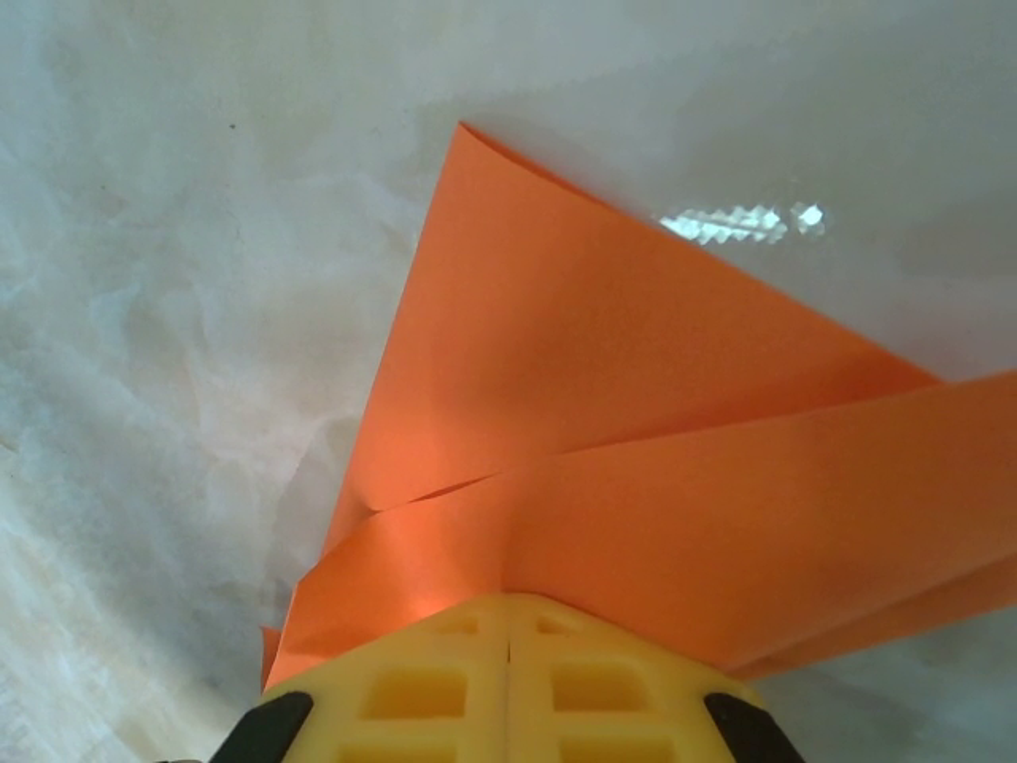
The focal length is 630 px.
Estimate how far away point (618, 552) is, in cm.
7.8
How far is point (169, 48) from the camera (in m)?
0.093
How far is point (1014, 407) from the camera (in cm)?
5.4
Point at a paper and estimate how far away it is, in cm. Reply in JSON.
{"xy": [615, 429], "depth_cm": 7.3}
